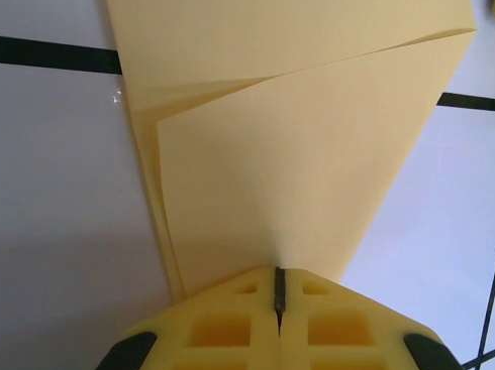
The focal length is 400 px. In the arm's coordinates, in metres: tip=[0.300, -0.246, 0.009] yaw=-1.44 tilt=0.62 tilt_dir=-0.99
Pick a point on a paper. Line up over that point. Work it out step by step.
Paper: pixel (286, 101)
Where the gripper would land: (274, 284)
Gap right in the image ≈ 0.003 m
Gap up in the image ≈ 0.044 m
Image right, in the arm's axes = (cos(yaw), sin(yaw)) = (cos(-1.44), sin(-1.44)) = (0.130, -0.991)
Image up, in the arm's axes = (-sin(yaw), cos(yaw)) = (0.991, 0.130)
Move = gap right × image right + gap up × image up = 0.003 × (0.130, -0.991) + 0.044 × (0.991, 0.130) = (0.044, 0.003) m
Goal = tip + move = (0.300, -0.246) + (0.044, 0.003) = (0.344, -0.243) m
Length of the move = √(0.044² + 0.003²) = 0.044 m
Lined up already (within 0.02 m)? 0.044 ≥ 0.02, so no
